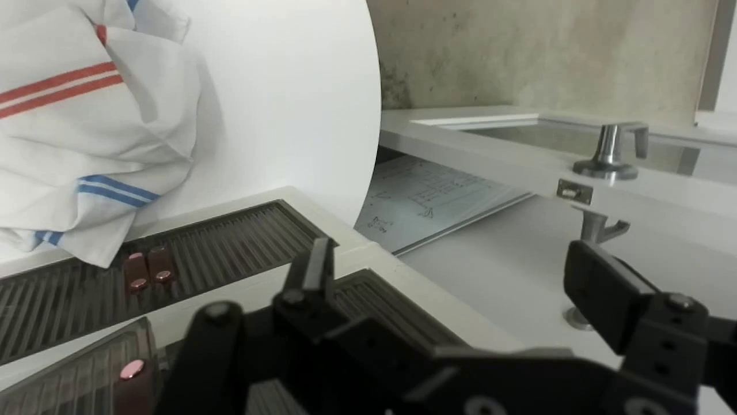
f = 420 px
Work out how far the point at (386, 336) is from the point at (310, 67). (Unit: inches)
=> approximately 24.6 in
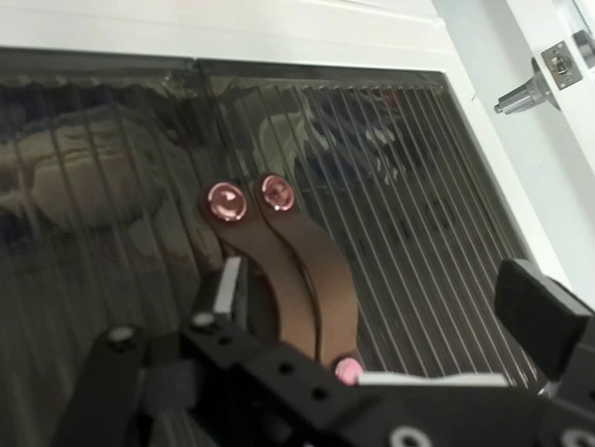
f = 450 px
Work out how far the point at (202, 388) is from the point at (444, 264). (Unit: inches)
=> approximately 6.8 in
